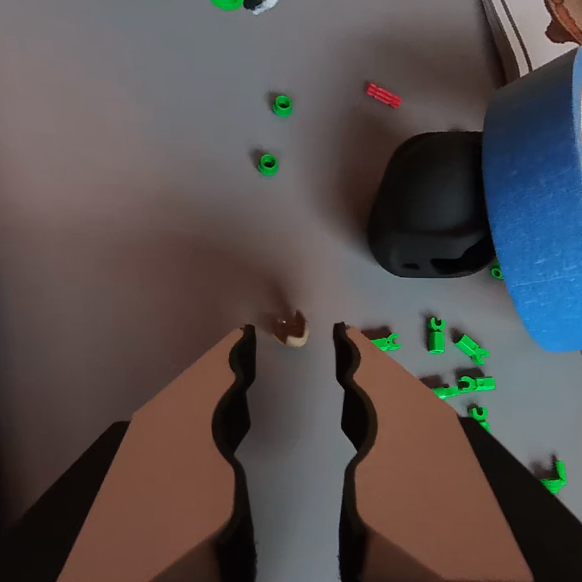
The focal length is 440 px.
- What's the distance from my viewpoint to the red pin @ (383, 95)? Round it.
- Seen from the camera, the red pin @ (383, 95) lies at a depth of 21 cm.
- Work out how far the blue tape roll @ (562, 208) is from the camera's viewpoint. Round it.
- From the look of it, the blue tape roll @ (562, 208) is 13 cm from the camera.
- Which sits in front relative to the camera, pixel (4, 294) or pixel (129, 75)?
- Between pixel (4, 294) and pixel (129, 75), the one that comes first in depth is pixel (4, 294).
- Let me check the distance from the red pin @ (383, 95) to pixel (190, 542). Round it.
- The red pin @ (383, 95) and pixel (190, 542) are 20 cm apart.
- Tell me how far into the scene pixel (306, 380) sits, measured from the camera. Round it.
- From the look of it, pixel (306, 380) is 16 cm from the camera.
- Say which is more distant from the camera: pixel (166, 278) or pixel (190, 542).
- In terms of distance to the camera, between pixel (166, 278) and pixel (190, 542) the larger belongs to pixel (166, 278).
